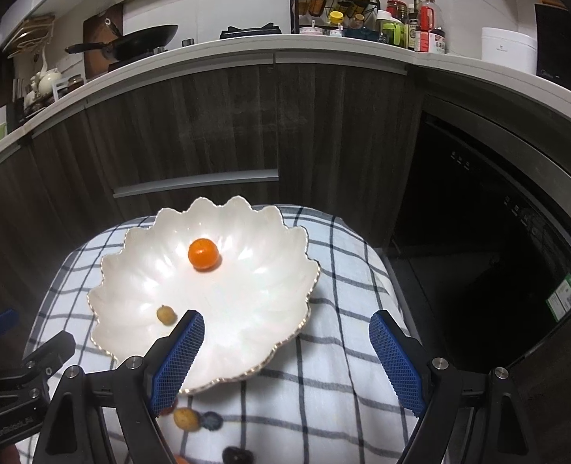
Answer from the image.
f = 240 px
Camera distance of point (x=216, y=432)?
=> The depth is 170 mm.
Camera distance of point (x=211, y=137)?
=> The depth is 618 mm.
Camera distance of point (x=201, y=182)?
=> The depth is 699 mm.
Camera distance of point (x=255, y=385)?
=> The depth is 212 mm.
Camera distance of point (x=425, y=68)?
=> The depth is 454 mm.
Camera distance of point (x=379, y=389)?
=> The depth is 193 mm.
